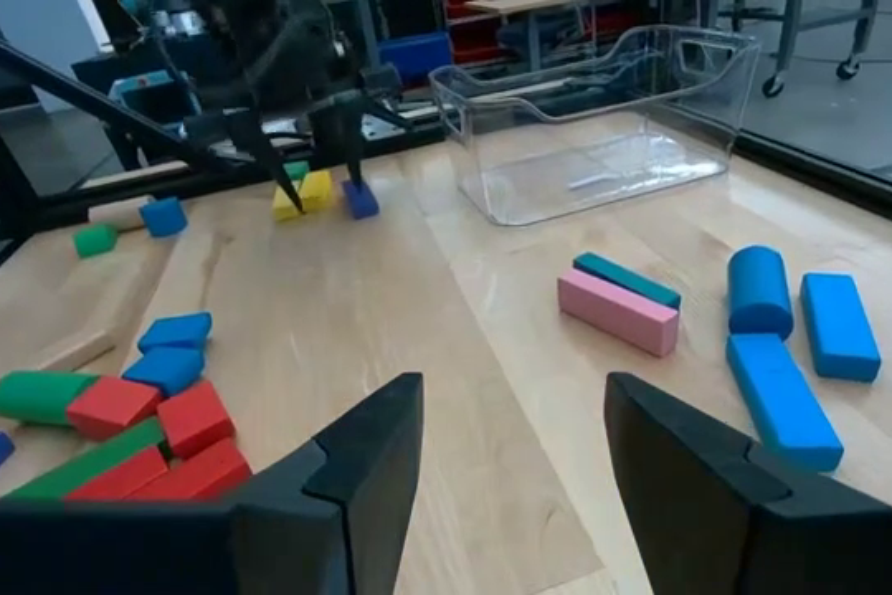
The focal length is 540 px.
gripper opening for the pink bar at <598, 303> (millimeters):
25
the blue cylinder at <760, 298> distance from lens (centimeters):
27.6
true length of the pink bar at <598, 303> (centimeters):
7.6
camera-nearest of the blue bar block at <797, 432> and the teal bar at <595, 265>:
blue bar block
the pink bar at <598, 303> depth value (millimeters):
310
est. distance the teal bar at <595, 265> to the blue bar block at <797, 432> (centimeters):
14.5
